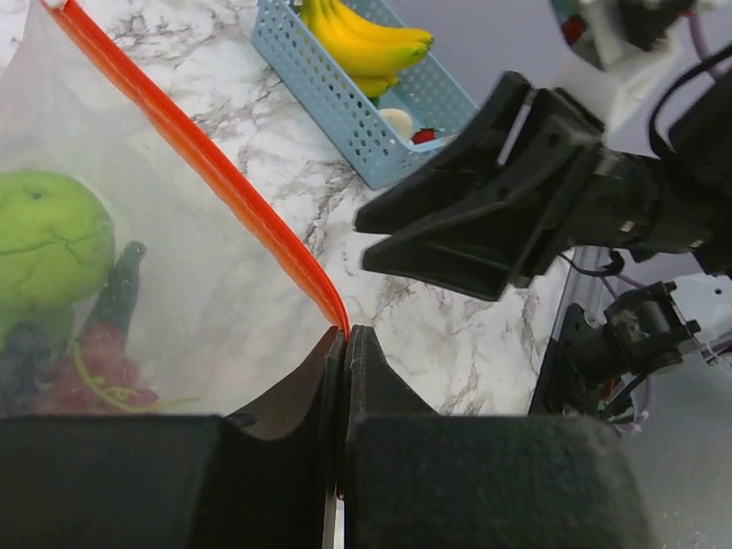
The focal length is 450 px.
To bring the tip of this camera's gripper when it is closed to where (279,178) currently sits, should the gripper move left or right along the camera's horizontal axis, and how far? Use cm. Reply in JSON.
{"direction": "left", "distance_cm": 9.1}

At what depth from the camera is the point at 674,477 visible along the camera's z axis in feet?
1.808

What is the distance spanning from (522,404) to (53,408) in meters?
0.429

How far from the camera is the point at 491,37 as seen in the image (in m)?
0.679

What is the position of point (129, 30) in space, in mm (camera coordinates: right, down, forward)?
(-266, -277, 490)

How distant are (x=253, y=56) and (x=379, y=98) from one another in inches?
6.83

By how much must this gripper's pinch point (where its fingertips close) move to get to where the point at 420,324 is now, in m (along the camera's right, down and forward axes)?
(0.061, 0.028, 0.330)

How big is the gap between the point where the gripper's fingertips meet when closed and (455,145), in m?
0.150

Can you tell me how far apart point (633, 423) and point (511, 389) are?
0.194m

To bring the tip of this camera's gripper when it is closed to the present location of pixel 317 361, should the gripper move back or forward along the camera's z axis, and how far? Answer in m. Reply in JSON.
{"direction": "back", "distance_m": 0.041}

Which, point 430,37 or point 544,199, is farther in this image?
point 430,37

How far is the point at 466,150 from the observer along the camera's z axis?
24.7 centimetres

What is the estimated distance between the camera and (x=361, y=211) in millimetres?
265

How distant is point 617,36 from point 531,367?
15.98 inches

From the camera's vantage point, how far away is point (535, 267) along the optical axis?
244mm

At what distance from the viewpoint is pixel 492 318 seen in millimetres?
542

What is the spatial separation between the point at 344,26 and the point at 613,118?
488 millimetres

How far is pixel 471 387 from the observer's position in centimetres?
47.0

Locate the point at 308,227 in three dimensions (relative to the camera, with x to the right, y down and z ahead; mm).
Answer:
(-65, -56, 471)

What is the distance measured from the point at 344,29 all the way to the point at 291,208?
288 millimetres

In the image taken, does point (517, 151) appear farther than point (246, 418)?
Yes

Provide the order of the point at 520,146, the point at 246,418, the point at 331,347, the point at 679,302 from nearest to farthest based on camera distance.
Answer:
the point at 246,418
the point at 331,347
the point at 520,146
the point at 679,302

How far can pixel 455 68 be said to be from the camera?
0.729m

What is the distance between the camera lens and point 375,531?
28 mm

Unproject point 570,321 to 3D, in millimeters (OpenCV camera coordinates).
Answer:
(273, 56, 610)

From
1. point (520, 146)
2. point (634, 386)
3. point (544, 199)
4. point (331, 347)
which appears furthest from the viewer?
point (634, 386)
